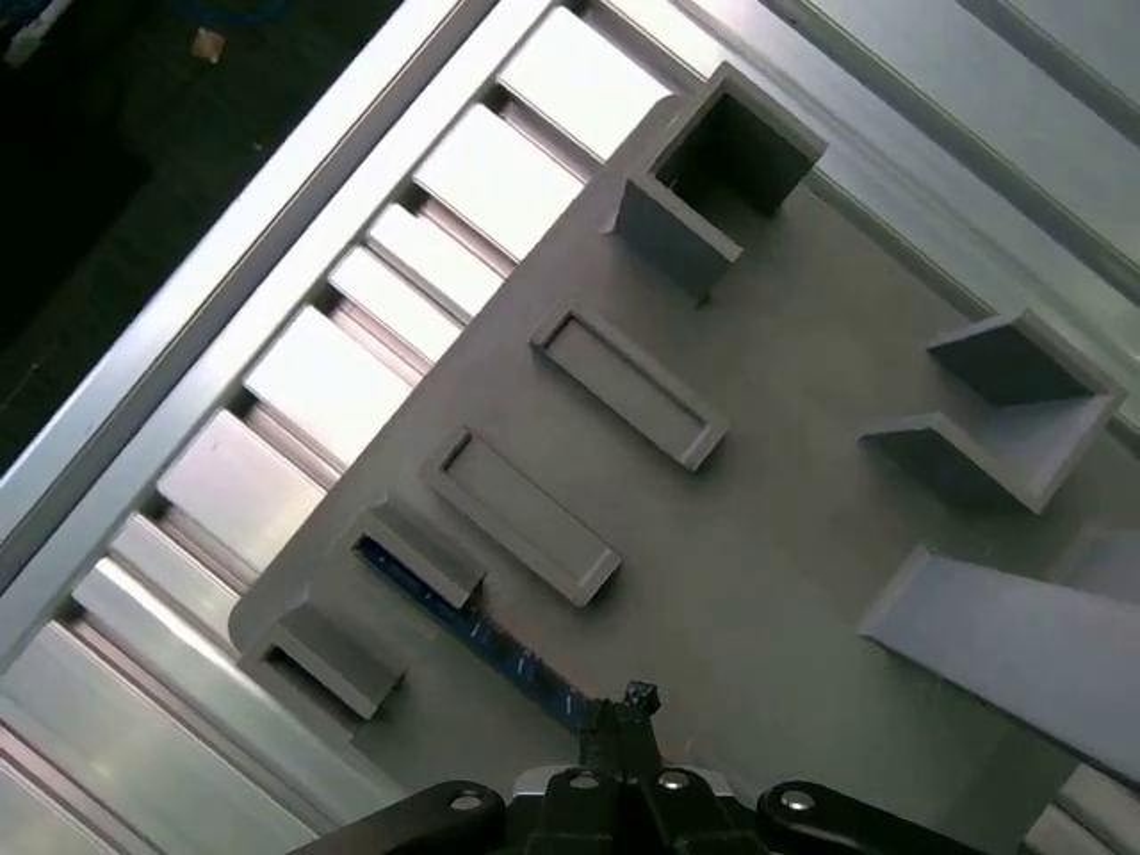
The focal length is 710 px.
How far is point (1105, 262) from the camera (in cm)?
21.5
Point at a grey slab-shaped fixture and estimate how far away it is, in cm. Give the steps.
Pixel: (576, 339)
Edge pixels: (549, 317), (712, 447)
Apparent size = sqrt((712 - 549)^2 + (447 - 317)^2) = 208 px
Actual size: about 5.7 cm
Distance = focal length * actual size / apparent size = 710 * 5.7 / 208 = 19.5 cm
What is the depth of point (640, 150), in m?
0.207
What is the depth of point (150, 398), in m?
0.209
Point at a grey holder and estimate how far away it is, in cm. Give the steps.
Pixel: (1007, 440)
Edge pixels: (938, 492), (1053, 336)
Apparent size = sqrt((1053 - 938)^2 + (492 - 336)^2) = 194 px
Actual size: about 4.9 cm
Distance = focal length * actual size / apparent size = 710 * 4.9 / 194 = 17.9 cm
